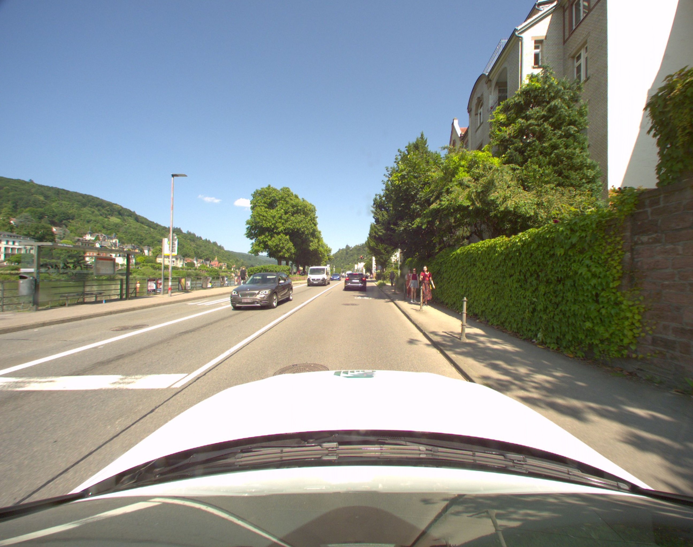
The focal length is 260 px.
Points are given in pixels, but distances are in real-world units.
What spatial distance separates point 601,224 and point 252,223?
4629 centimetres

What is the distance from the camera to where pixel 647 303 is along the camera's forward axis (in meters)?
3.45

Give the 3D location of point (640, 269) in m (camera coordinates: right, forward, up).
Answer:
(3.92, 3.51, 0.04)

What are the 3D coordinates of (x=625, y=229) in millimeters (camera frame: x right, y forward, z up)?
(3908, 3698, 606)

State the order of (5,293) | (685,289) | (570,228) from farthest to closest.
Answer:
1. (5,293)
2. (570,228)
3. (685,289)

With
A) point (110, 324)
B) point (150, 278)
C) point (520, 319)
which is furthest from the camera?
point (150, 278)

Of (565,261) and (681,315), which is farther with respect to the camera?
(565,261)

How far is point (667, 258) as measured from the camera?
10.5ft

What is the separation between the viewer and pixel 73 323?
782 centimetres

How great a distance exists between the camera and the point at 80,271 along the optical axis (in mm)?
11382

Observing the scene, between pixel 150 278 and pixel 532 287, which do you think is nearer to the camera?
pixel 532 287

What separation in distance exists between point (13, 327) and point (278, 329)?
698 cm

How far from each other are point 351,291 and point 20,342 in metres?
16.1

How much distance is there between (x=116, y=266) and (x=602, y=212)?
18234mm

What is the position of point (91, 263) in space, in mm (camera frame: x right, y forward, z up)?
(-11950, 11930, 376)

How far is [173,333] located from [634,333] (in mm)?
8795

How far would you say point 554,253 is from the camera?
4799mm

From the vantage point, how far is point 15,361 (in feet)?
15.0

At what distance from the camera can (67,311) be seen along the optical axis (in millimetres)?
9100

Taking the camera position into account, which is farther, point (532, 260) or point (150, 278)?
point (150, 278)

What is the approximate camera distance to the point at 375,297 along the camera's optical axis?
15328 millimetres

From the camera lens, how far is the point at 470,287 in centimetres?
844

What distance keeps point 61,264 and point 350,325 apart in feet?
41.0
